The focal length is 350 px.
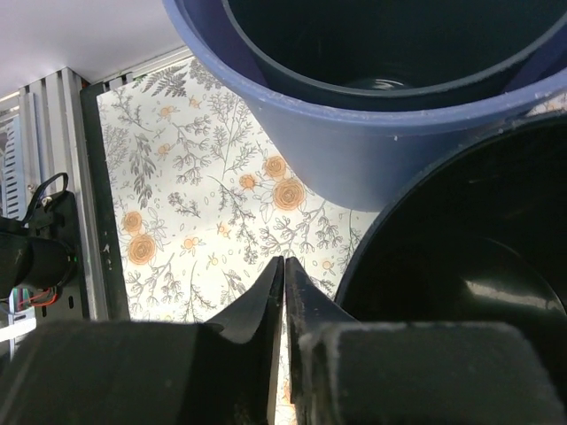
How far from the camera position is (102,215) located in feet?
1.558

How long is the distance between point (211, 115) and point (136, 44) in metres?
0.192

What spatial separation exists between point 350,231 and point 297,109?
0.905ft

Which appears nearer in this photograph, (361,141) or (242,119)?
(361,141)

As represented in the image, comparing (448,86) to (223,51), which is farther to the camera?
(223,51)

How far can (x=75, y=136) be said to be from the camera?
0.504 m

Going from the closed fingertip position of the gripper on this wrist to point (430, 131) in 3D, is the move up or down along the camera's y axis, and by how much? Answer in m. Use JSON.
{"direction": "up", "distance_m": 0.051}

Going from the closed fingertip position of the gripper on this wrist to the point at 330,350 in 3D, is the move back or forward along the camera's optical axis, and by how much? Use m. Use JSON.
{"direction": "back", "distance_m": 0.116}

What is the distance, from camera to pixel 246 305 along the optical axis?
89 mm

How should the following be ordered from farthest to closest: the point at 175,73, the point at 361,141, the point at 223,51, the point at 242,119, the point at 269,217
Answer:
the point at 175,73 > the point at 242,119 > the point at 269,217 > the point at 223,51 > the point at 361,141

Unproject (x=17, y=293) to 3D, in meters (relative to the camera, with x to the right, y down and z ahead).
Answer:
(-0.364, 0.104, 0.463)

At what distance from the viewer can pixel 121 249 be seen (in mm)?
451

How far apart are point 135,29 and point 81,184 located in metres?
0.240

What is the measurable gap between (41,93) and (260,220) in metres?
0.420

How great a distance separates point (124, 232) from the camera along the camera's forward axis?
1.495 ft

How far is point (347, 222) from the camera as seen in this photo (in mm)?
401

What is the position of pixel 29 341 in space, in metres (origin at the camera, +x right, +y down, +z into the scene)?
(-0.026, 0.012, 0.034)

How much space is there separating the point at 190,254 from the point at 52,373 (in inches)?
16.25

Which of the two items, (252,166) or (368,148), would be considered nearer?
(368,148)

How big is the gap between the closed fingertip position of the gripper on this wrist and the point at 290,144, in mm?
99

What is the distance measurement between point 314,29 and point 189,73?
23.6 cm

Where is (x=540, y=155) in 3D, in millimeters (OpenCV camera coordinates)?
(123, -30, 165)

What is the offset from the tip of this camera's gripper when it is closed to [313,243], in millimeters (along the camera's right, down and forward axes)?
(31, 13, 254)

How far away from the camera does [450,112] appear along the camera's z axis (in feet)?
0.413

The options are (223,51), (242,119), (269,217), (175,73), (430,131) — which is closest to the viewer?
(430,131)

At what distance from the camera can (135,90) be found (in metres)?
0.502

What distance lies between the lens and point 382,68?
0.390 meters
